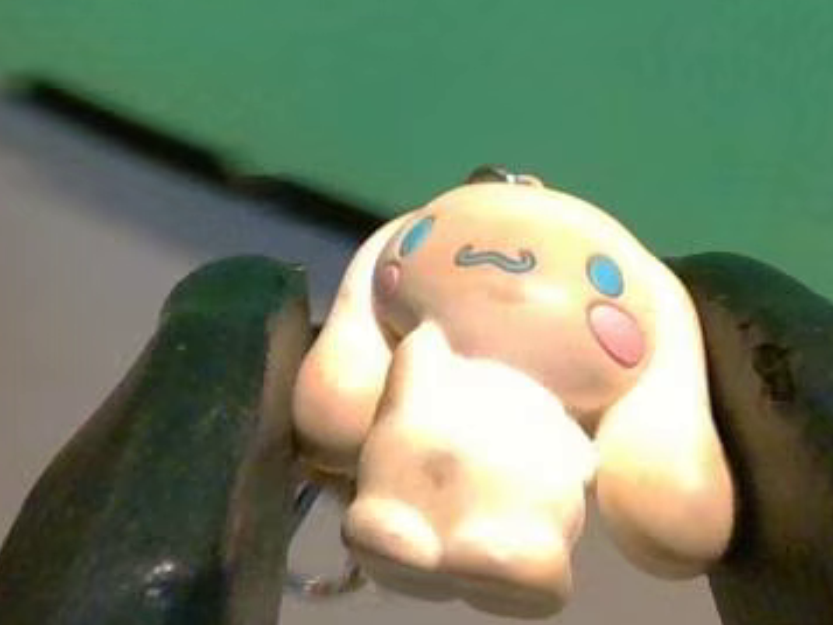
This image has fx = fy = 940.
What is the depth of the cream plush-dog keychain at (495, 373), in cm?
8.5
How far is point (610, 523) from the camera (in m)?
0.079
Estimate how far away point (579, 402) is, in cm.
7.8
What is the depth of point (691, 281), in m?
0.091
